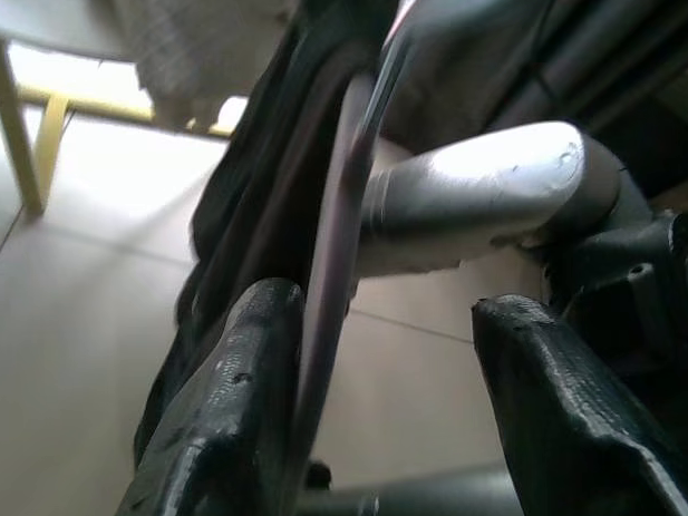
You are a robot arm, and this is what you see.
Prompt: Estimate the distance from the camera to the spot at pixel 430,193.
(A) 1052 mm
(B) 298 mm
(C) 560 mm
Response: (B) 298 mm

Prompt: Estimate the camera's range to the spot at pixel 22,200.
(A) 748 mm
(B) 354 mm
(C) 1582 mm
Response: (A) 748 mm

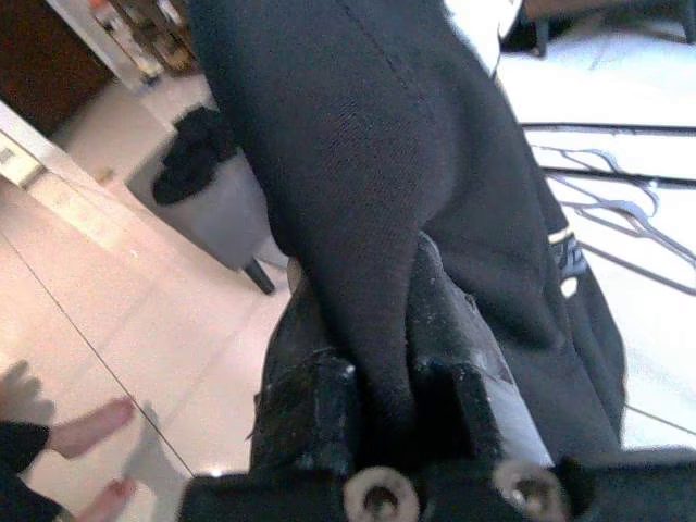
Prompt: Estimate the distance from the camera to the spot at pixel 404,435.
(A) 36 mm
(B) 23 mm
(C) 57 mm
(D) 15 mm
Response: (C) 57 mm

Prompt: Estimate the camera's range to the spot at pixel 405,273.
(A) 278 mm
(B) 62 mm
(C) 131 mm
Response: (B) 62 mm

